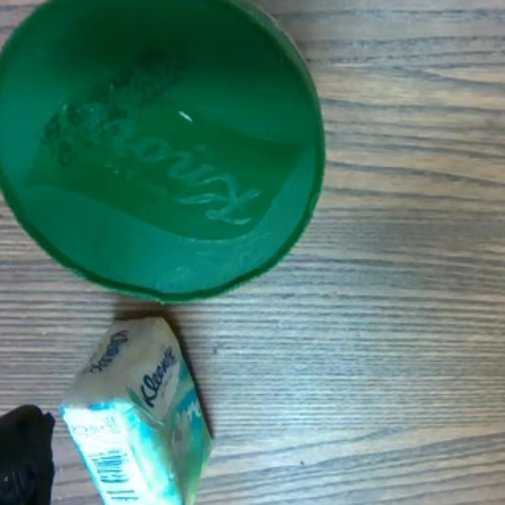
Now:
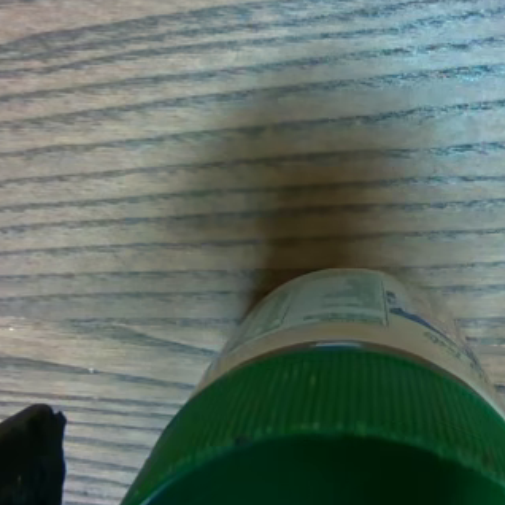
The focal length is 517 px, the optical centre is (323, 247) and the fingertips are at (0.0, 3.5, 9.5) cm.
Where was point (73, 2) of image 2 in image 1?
out of view
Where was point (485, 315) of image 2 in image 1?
[319, 38]
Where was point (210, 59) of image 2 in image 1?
out of view
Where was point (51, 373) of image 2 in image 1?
out of view
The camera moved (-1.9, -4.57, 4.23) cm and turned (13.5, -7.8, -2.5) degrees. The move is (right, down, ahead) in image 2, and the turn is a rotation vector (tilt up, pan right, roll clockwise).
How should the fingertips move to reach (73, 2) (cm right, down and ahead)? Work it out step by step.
Same point in image 1: out of view, so can't triangulate
Estimated depth: about 13.3 cm
Right of the camera = (x - centre x) * depth / focal length = (73 - 323) * 13.3 / 517 = -6.4 cm
Down from the camera = (y - centre y) * depth / focal length = (2 - 247) * 13.3 / 517 = -6.3 cm
Offset = (right, down, depth) - fingertips = (-6.4, -6.3, 13.3) - (0.0, 3.5, 9.5) = (-6.4, -9.8, 3.8) cm
Between the fingers? no
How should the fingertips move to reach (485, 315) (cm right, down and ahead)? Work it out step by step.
Same point in image 1: (319, 38)
Lens distortion: small
Corrected for the turn = (319, 38) rotated by (-13.5, 7.8, 2.5) degrees = (394, 170)
Shift in y = 170 - 315 = -145 px
Pixels from centre = 170 - 247 = -77 px
Depth = (focal length * move down - pixels from centre * move ahead) / shift = (517 * (-4.57) - (-77) * 4.23) / (-145) = (-2362.69 - (-325.71)) / (-145) = -2036.98 / (-145) = 14.0 cm
Right of the camera = (x - centre x) * depth / focal length = (485 - 323) * 14.0 / 517 = 4.4 cm
Down from the camera = (y - centre y) * depth / focal length = (315 - 247) * 14.0 / 517 = 1.8 cm
Offset = (right, down, depth) - fingertips = (4.4, 1.8, 14.0) - (0.0, 3.5, 9.5) = (4.4, -1.7, 4.5) cm
Between the fingers? no
